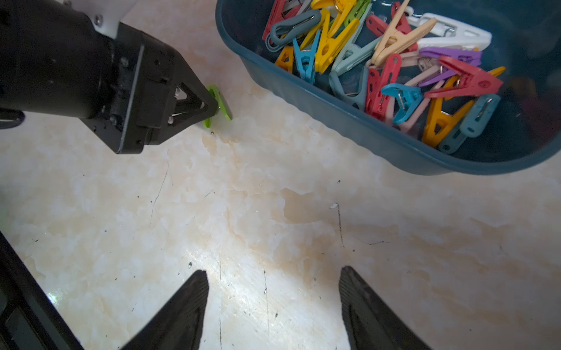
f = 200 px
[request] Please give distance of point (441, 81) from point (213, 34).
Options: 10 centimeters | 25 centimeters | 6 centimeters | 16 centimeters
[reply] 25 centimeters
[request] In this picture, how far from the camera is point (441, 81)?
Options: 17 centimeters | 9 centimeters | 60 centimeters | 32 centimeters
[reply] 17 centimeters
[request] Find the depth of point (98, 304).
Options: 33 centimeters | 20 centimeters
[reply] 20 centimeters
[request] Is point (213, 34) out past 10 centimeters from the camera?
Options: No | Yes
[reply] Yes
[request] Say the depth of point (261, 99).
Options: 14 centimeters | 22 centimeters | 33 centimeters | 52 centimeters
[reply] 22 centimeters
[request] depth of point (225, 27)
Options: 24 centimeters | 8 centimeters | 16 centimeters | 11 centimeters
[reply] 16 centimeters
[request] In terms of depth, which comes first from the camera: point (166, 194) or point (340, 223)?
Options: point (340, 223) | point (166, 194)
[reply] point (340, 223)
